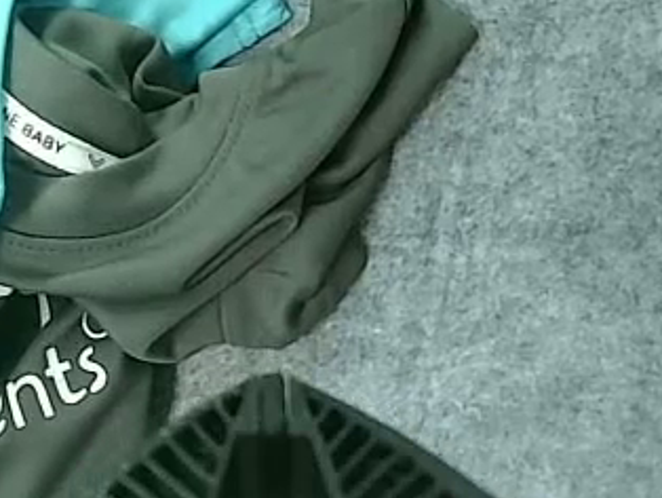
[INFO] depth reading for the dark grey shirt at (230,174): 10.7 inches
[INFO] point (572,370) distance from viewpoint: 10.8 inches
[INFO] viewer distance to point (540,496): 10.7 inches
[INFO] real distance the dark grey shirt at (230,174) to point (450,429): 3.9 inches
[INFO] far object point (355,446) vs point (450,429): point (450,429)
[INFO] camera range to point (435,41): 11.1 inches
